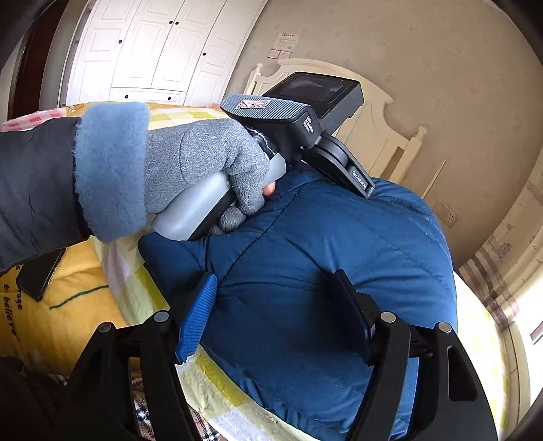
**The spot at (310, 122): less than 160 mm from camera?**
Yes

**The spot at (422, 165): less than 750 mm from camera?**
No

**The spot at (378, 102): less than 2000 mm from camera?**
Yes

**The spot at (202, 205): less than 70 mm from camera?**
No

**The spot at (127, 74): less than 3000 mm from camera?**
Yes

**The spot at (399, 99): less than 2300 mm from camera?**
Yes

